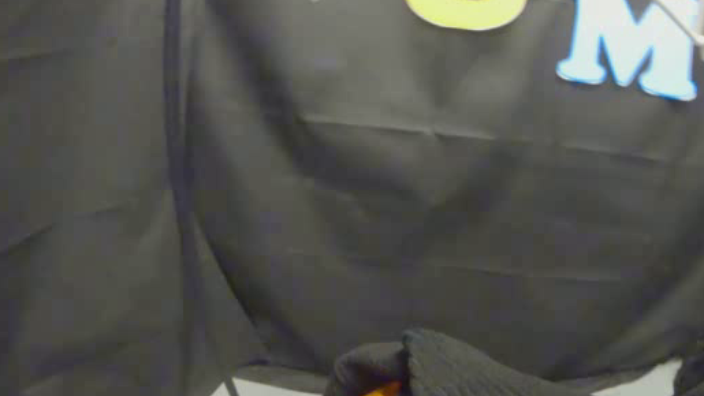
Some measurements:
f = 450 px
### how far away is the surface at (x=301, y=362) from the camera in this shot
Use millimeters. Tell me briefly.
The estimated depth of the surface at (x=301, y=362) from the camera is 1493 millimeters.

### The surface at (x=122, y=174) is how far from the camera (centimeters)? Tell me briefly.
The surface at (x=122, y=174) sits 85.0 centimeters from the camera.

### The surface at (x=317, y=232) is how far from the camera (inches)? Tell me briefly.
The distance from the camera to the surface at (x=317, y=232) is 44.2 inches.

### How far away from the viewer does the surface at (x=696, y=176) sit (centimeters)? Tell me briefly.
The camera sees the surface at (x=696, y=176) at a depth of 77.1 centimeters.

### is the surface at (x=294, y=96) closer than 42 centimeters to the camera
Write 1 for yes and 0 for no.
0

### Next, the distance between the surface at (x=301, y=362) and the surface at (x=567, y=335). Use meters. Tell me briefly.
The Euclidean distance from the surface at (x=301, y=362) to the surface at (x=567, y=335) measures 0.926 meters.

